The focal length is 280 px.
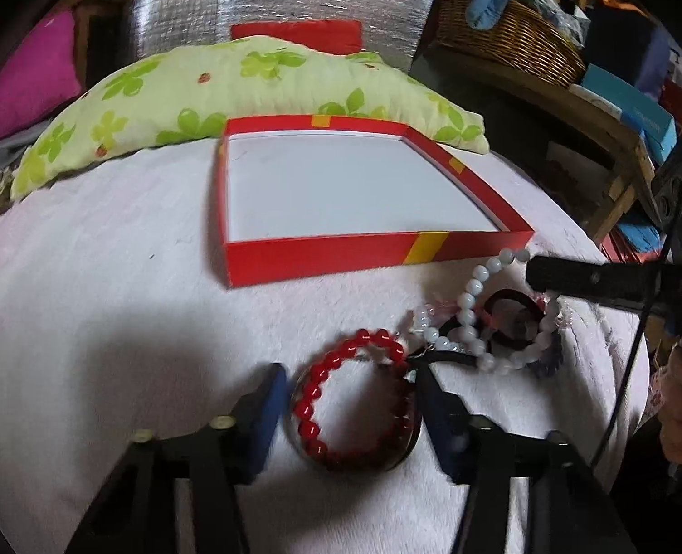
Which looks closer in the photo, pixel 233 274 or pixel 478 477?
pixel 478 477

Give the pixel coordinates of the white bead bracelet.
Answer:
(470, 303)

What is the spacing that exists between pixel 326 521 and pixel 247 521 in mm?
34

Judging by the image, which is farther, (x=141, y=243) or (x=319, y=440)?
(x=141, y=243)

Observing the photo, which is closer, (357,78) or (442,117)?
(357,78)

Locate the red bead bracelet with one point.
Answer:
[348, 395]

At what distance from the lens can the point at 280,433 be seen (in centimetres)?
10.8

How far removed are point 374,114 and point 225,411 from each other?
1.426 ft

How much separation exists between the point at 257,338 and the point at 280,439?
5.4 centimetres

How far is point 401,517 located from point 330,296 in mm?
127

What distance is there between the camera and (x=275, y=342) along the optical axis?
13.9cm

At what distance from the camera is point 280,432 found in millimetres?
108

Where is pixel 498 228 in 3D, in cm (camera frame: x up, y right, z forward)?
(5.5, 16.8, 26.1)

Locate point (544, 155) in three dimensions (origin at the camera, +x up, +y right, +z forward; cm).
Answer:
(42.7, 67.8, 68.9)

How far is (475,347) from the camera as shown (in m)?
0.143

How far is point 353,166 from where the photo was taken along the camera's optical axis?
28.2 centimetres

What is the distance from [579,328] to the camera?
0.187m

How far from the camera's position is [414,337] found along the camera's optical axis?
0.152 meters

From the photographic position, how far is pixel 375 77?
0.359 m
